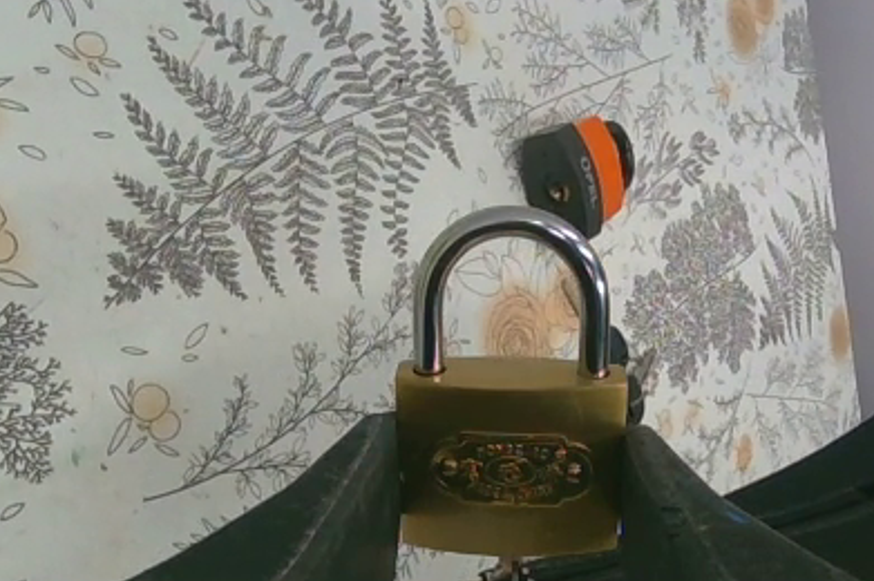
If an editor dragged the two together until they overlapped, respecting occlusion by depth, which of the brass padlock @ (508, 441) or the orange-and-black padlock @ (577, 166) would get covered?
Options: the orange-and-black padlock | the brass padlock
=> the orange-and-black padlock
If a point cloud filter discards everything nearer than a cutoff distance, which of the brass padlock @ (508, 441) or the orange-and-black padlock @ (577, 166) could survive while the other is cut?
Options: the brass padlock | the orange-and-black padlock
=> the orange-and-black padlock
